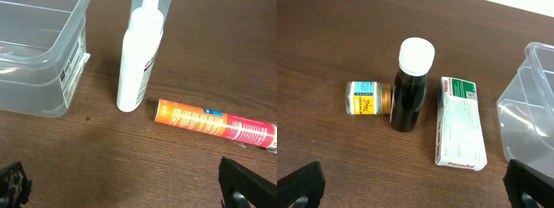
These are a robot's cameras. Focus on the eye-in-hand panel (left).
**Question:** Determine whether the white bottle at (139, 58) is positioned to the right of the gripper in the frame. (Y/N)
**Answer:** Y

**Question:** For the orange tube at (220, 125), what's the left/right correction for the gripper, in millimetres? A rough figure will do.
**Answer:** The TCP must translate sideways to align with the orange tube at (220, 125), by 112 mm right.

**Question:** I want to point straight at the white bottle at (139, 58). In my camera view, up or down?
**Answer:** In the gripper's camera frame, the direction toward the white bottle at (139, 58) is up.

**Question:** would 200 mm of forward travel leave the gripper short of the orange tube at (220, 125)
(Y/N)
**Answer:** N

